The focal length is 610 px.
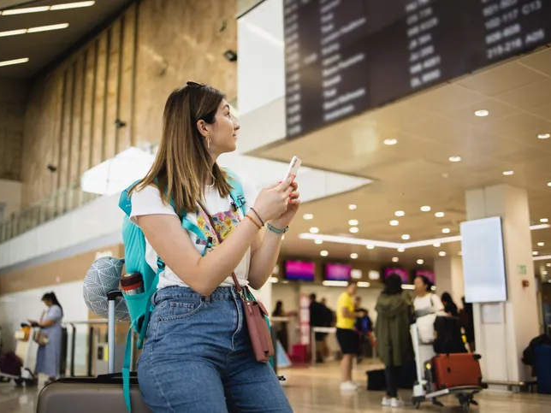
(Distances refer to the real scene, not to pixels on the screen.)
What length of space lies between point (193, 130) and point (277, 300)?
18427 mm

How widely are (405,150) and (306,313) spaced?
12.9 metres

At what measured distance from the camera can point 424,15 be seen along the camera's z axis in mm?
5617

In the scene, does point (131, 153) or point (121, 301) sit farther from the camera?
point (131, 153)

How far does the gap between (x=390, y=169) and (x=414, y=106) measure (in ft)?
9.32

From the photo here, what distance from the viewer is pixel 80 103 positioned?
19120 mm

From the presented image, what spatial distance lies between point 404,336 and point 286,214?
7042 mm

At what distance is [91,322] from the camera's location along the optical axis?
1047cm

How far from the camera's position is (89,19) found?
17.5 metres

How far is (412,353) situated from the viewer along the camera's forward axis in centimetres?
827

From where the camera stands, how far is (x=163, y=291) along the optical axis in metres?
1.33

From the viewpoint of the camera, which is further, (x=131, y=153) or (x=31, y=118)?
(x=31, y=118)

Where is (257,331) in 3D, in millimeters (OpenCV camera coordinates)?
(-40, 271, 1315)

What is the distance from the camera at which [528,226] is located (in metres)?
10.5

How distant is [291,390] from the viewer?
9276 millimetres

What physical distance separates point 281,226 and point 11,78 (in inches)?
635

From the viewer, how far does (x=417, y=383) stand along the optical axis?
7.38 m

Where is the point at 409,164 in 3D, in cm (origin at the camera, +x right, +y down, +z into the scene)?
(195, -61, 885)

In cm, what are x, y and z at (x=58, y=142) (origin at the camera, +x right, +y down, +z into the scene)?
(-725, -215, 2019)

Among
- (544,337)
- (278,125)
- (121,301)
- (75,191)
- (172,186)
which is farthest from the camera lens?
(75,191)

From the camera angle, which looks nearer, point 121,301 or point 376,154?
point 121,301

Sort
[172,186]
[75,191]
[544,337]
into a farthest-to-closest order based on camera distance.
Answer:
[75,191] > [544,337] > [172,186]

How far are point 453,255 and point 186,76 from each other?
11.3 meters
